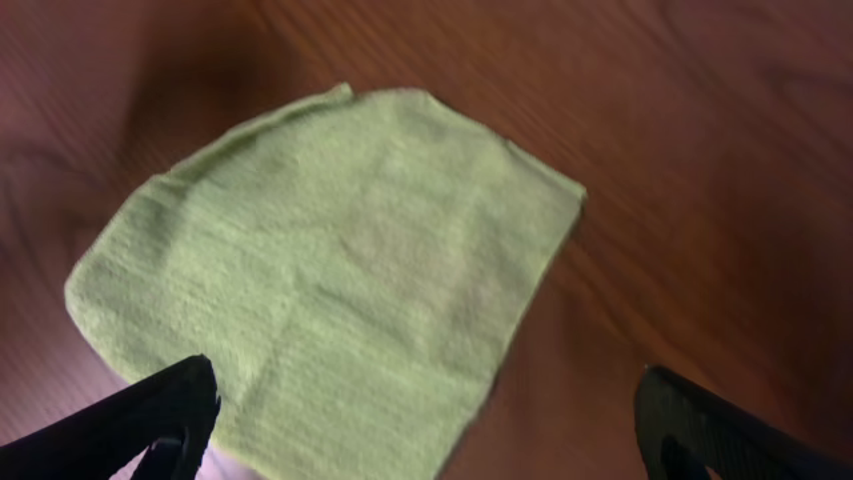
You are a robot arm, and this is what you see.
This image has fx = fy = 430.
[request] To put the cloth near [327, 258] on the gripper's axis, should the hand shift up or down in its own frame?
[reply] Down.
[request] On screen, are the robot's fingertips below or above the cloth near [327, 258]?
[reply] Below.
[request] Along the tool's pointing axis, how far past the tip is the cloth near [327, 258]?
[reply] Approx. 8.5 inches.
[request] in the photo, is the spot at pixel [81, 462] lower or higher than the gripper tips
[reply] Lower.
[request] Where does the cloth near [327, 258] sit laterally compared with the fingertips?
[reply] 2.9 inches to the left.
